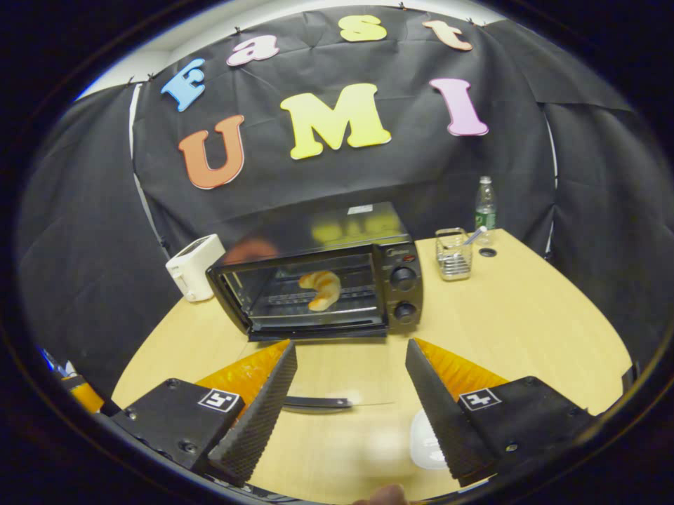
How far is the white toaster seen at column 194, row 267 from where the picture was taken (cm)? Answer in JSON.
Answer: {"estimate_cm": 56}
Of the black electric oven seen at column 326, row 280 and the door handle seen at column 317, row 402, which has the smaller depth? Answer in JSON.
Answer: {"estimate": "door handle"}
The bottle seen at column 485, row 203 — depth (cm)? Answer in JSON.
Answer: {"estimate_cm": 54}
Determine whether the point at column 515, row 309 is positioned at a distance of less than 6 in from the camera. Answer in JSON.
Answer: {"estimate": false}
